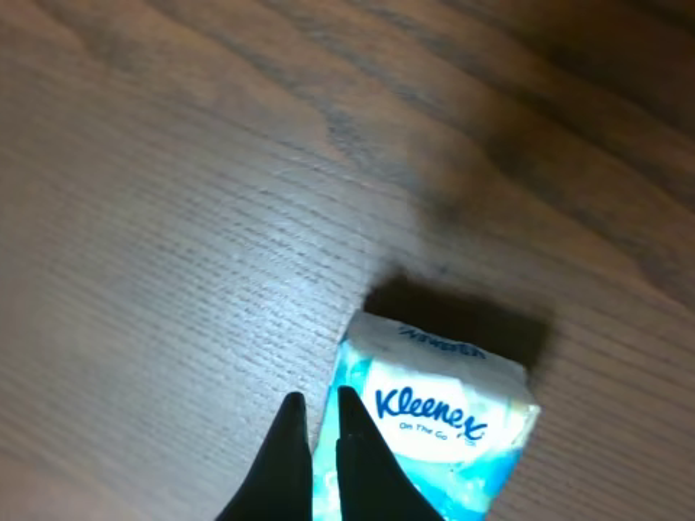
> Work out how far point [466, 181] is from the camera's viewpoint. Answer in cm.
13.0 centimetres
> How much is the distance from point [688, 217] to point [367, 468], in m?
0.110 metres
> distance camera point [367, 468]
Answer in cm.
6.4 centimetres
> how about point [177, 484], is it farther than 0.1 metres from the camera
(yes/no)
Yes
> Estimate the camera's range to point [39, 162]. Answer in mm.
151 millimetres
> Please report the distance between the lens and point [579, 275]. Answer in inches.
5.3 inches
